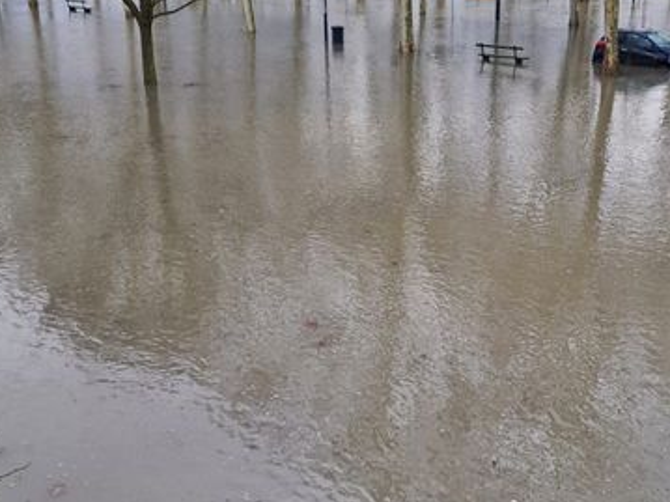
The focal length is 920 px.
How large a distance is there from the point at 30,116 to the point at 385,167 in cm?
817

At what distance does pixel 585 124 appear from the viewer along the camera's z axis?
19027 millimetres

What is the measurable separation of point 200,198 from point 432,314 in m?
5.43

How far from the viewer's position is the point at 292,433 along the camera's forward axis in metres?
8.15

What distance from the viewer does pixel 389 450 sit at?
7.86 m

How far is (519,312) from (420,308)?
44.2 inches

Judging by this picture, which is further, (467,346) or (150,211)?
(150,211)

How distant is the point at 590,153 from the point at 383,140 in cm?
393

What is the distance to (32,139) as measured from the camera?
58.6 ft

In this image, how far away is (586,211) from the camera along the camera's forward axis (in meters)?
13.6

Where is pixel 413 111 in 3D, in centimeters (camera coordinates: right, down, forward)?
(173, -309, 2029)

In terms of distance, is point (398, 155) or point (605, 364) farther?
point (398, 155)

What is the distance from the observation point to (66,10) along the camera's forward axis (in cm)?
3993

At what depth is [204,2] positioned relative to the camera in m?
41.9

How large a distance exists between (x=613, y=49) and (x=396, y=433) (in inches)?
751

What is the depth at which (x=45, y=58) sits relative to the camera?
2697cm

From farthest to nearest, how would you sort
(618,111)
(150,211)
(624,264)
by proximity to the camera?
(618,111)
(150,211)
(624,264)

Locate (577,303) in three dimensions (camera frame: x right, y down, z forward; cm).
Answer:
(282, 61, 1054)

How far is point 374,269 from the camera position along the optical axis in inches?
456

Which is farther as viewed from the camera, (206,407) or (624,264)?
(624,264)

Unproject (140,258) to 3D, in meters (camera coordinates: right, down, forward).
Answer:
(-2.51, 0.10, 12.14)

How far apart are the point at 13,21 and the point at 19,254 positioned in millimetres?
26390

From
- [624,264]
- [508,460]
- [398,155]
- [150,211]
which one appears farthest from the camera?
[398,155]
